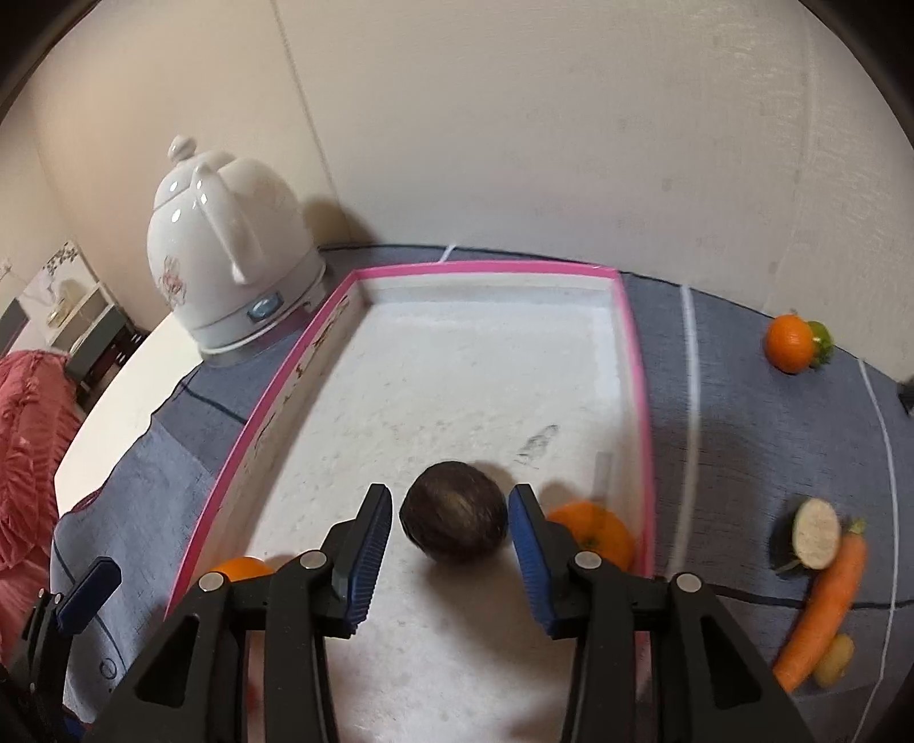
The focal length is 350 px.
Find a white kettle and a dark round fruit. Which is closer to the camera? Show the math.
White kettle: pixel (236, 262), depth ≈ 16.6 cm
Dark round fruit: pixel (452, 512), depth ≈ 12.4 cm
Compare the depths: 12.4 < 16.6
Closer: dark round fruit
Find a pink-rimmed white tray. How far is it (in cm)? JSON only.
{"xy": [506, 367], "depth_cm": 19.3}
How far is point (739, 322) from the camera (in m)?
0.184
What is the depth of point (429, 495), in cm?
12.7
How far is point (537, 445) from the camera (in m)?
0.161
